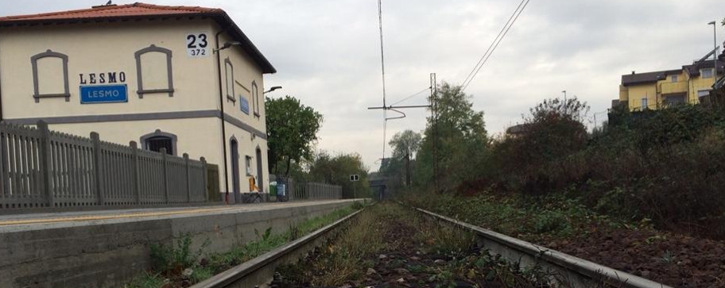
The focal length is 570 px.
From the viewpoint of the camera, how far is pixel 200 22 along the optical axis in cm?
2507

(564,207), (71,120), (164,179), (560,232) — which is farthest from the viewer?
(71,120)

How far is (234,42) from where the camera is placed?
25.2 m

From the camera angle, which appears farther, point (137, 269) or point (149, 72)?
point (149, 72)

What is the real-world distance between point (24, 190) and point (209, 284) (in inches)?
246

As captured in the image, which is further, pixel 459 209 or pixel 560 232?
pixel 459 209

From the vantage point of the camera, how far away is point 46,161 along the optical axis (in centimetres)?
972

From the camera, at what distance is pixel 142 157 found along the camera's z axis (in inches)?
553

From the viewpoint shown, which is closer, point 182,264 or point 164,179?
point 182,264

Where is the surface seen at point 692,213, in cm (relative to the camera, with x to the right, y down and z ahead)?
(515, 108, 894)

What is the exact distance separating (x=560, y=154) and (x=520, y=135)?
2.68m

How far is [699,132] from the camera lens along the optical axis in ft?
48.8

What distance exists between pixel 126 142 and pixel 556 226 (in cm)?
2091

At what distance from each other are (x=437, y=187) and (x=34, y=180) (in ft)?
101

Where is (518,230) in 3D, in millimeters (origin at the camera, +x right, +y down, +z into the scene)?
(2609, 1447, 9561)

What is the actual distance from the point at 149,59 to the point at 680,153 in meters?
21.2

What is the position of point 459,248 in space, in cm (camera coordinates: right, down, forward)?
(143, 155, 847)

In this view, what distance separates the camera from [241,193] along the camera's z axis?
28329 millimetres

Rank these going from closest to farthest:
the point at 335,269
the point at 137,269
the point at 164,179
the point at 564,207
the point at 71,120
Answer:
the point at 137,269 → the point at 335,269 → the point at 564,207 → the point at 164,179 → the point at 71,120

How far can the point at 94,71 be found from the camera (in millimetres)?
25322

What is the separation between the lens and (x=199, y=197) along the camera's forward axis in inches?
776

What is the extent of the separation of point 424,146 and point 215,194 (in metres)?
56.5

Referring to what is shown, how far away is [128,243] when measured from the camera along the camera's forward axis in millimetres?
5340
